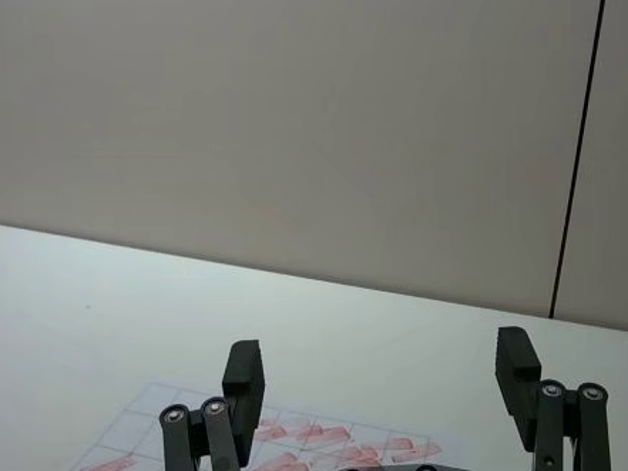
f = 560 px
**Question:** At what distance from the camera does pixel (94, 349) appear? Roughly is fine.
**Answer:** Roughly 0.59m from the viewpoint.

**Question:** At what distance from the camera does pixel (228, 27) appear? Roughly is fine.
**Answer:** Roughly 0.60m from the viewpoint.

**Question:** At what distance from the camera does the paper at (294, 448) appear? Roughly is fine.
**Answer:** Roughly 0.47m from the viewpoint.

